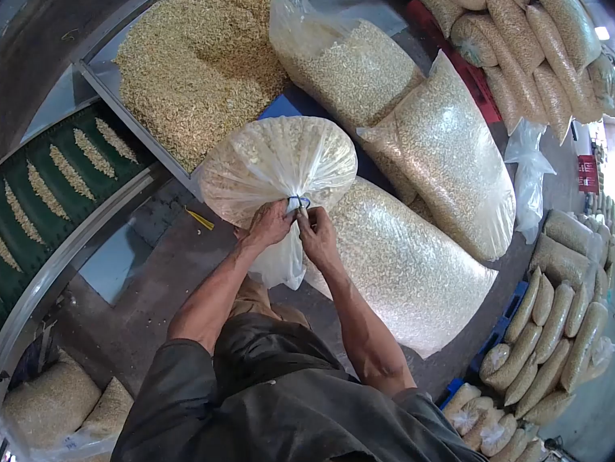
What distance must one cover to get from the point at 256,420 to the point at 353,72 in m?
1.075

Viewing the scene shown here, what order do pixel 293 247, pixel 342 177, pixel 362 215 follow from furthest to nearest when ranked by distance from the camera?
1. pixel 362 215
2. pixel 342 177
3. pixel 293 247

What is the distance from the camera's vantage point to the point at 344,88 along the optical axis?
0.861 meters

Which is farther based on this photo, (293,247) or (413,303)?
(413,303)

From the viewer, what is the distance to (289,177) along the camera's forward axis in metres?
0.538

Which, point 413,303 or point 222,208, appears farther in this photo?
point 413,303

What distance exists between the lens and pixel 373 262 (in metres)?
0.830

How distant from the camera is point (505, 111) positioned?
129.2 centimetres

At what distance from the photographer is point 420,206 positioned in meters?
1.064

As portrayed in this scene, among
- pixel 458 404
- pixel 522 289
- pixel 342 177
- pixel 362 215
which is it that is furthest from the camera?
pixel 522 289

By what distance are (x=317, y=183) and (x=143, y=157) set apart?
1.138 m

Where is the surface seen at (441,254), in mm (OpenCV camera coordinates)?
(508, 86, 838)

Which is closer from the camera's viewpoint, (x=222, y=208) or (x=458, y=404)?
(x=222, y=208)

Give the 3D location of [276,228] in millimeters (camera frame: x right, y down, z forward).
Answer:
(-61, -6, 496)

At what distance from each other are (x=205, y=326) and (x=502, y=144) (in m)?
2.372

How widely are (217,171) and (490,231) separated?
3.776ft

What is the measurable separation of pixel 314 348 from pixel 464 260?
77.3cm

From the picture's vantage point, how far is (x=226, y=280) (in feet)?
1.344

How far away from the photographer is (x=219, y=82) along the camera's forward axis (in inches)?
43.68

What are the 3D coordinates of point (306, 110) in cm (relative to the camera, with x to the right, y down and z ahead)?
(-0.3, -83.0, 157.5)

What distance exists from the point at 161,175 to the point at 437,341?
2.304 m

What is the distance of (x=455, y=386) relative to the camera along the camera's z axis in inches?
74.08

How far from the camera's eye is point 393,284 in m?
0.830
